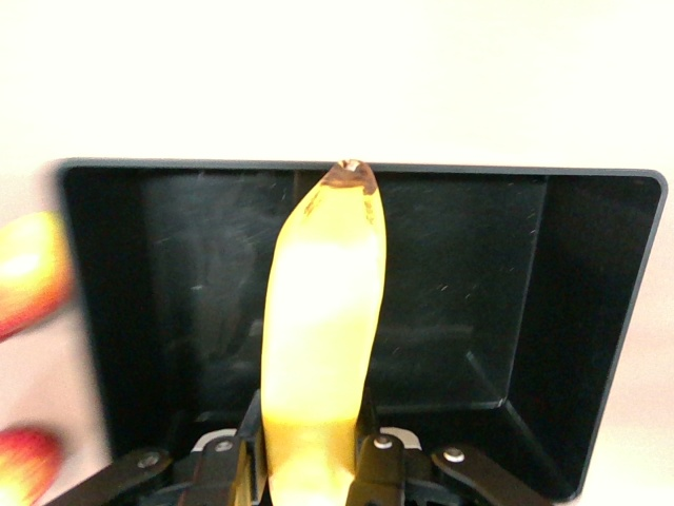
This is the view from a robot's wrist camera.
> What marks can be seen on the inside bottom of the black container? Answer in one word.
Scratches
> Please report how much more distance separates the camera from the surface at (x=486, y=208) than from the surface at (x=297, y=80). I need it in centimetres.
The gap is 4.2 cm.
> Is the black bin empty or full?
It looks empty.
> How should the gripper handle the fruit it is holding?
Hold it gently but steadily so the soft fruit isn't bruised or squashed.
